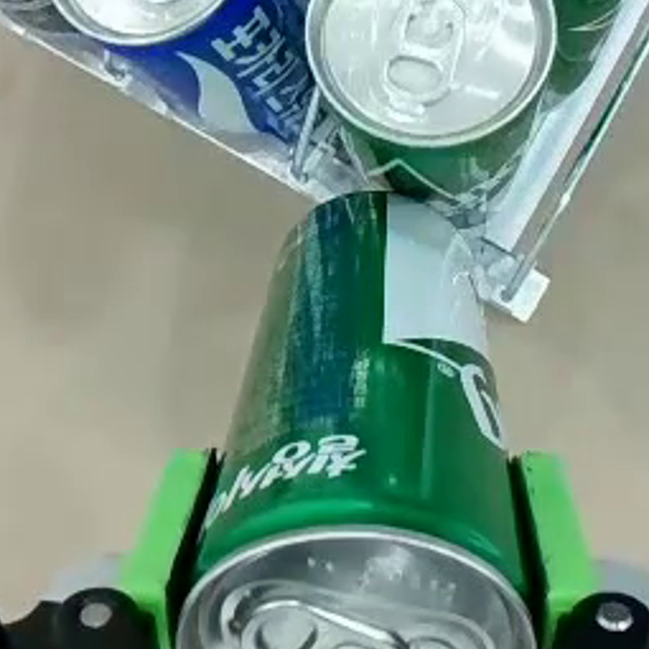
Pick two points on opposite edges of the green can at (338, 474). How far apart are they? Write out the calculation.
Actual size ≈ 4.6 cm
Edge pixels: (226, 447), (516, 517)
Apparent size = √((516 − 226)² + (517 − 447)²) = 298 px
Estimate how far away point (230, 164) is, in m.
0.338
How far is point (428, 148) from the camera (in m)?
0.185
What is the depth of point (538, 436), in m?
0.314
